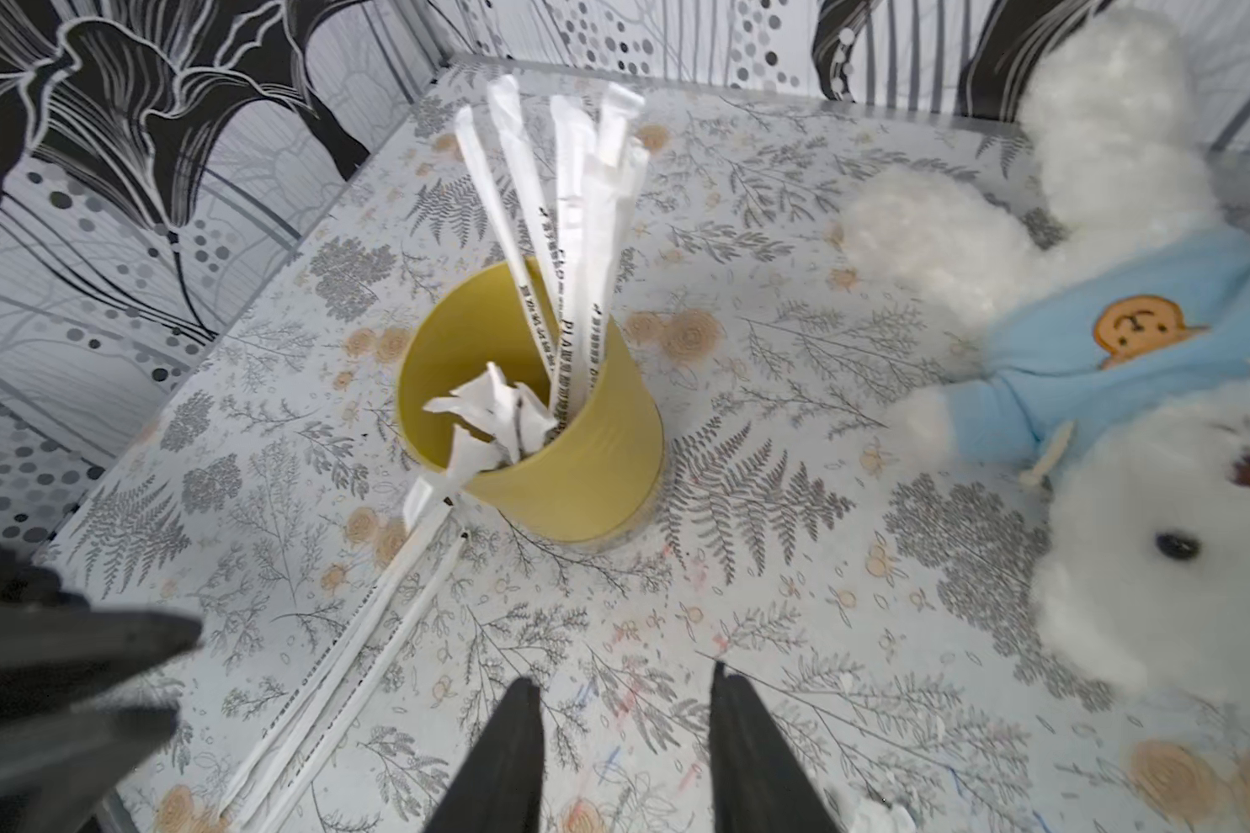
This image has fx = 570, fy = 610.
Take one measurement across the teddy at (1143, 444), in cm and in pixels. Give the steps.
Actual size ≈ 30.2 cm
Edges: (1143, 13), (1143, 689)
Size in pixels = 689 - 13 = 676 px
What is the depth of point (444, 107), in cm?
68.4
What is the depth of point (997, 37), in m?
0.419
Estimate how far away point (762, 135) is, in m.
0.506
